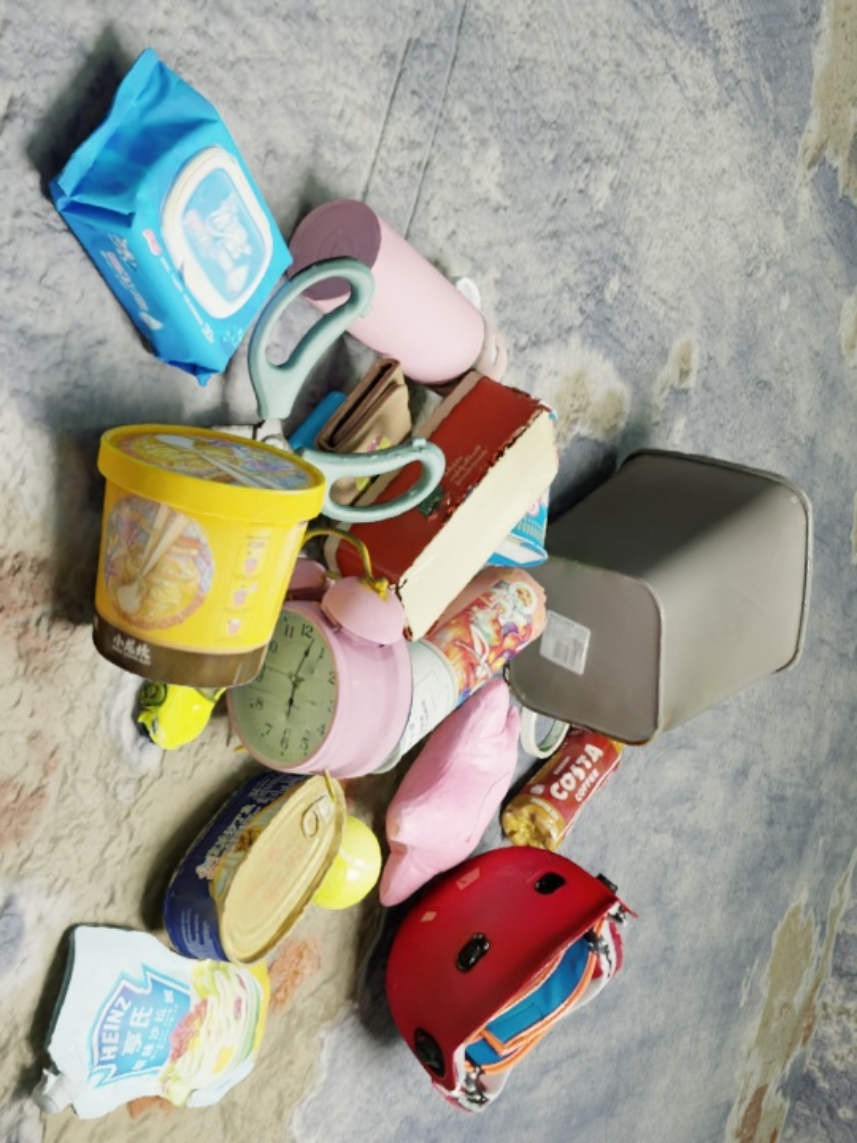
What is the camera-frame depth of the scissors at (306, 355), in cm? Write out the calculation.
Edges: (283, 280), (378, 521)
Actual span across the view ≈ 15.0 cm
Apparent span = √((378 - 283)² + (521 - 280)²) = 259 px
Focal length ≈ 1460 px
Depth = focal length × actual span / apparent span = 1460 × 15.0 / 259 = 84.6 cm
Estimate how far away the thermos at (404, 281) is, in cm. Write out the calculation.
Edges: (311, 210), (498, 380)
Actual span across the view ≈ 16.2 cm
Apparent span = √((498 - 311)² + (380 - 210)²) = 253 px
Depth = focal length × actual span / apparent span = 1460 × 16.2 / 253 = 93.5 cm
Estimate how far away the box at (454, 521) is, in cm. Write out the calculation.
Edges: (535, 398), (381, 574)
Actual span across the view ≈ 15.2 cm
Apparent span = √((535 - 381)² + (574 - 398)²) = 234 px
Depth = focal length × actual span / apparent span = 1460 × 15.2 / 234 = 94.8 cm
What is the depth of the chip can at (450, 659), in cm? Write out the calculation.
Edges: (373, 771), (546, 618)
Actual span across the view ≈ 16.9 cm
Apparent span = √((546 - 373)² + (771 - 618)²) = 231 px
Depth = focal length × actual span / apparent span = 1460 × 16.9 / 231 = 106.8 cm
